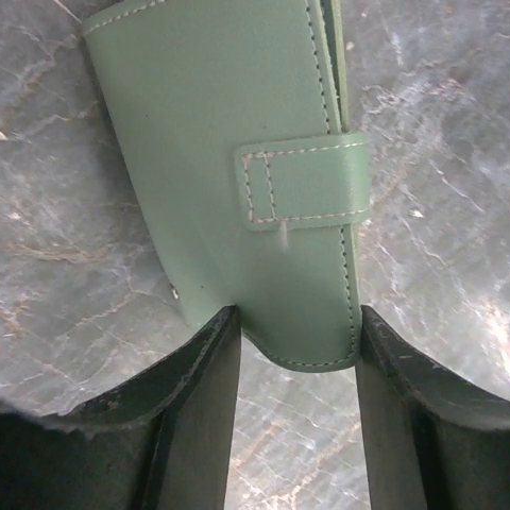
Check whether the fastened strap near (303,177) measures more than 0.05 meters from side to side. Reply YES or NO. Answer: NO
Report the longest visible dimension of the fastened strap near (303,177). Answer: 0.034 meters
Please tell me the depth of the fastened strap near (303,177) as seen from the camera. Answer: 0.115 meters
